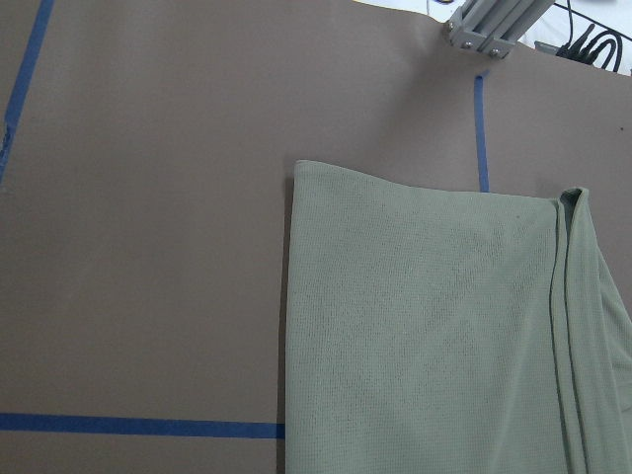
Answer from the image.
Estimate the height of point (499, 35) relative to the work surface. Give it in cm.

roughly 2.8cm

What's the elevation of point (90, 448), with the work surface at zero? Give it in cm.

roughly 0.0cm

